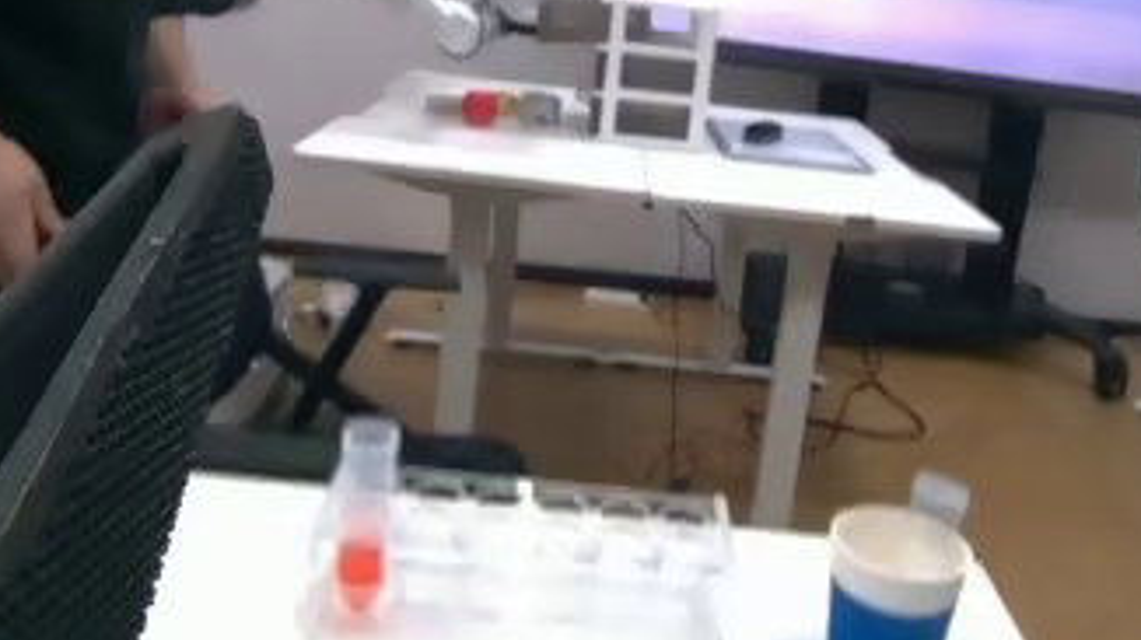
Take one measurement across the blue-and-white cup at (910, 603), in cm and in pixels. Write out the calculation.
Actual size ≈ 6.5 cm
Edges: (832, 601), (954, 605)
Size in the image = √((954 − 832)² + (605 − 601)²) = 122 px
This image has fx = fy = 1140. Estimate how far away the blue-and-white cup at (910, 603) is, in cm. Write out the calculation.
Depth = focal length × actual size ÷ size in the image = 1140 × 6.5 ÷ 122 = 60.7 cm
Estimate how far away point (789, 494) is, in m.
2.07
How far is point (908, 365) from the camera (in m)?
3.25
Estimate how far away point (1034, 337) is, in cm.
359.5
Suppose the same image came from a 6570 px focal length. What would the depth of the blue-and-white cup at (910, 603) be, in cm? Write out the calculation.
Depth = focal length × actual size ÷ size in the image = 6570 × 6.5 ÷ 122 = 350.0 cm
